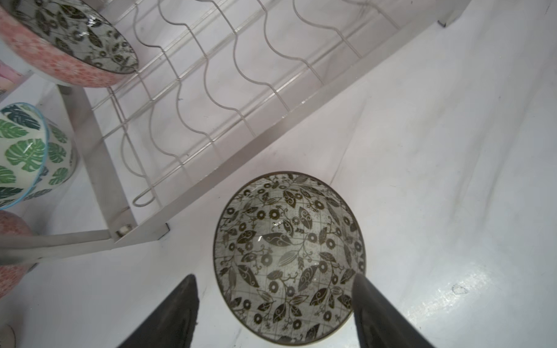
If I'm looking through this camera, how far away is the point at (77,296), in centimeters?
It's 25.7 centimeters away.
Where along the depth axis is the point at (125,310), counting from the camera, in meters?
About 0.241 meters from the camera.
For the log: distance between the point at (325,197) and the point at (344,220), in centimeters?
Somewhere around 2.1 centimeters.
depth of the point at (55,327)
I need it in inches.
10.1 inches.
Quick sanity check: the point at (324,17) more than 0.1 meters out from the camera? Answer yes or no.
yes
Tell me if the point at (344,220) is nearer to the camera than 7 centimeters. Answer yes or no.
no
